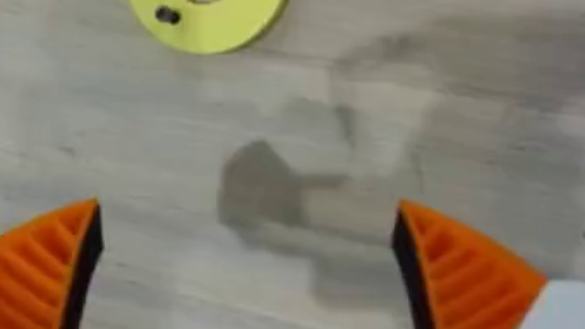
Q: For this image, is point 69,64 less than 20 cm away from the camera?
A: No
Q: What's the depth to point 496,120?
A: 34.4 cm
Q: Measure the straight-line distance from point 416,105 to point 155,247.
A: 17.3 cm
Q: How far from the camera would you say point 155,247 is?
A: 37.4 cm
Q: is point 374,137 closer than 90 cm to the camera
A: Yes
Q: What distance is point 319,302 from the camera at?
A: 36.9 cm
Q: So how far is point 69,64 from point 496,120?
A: 24.3 cm
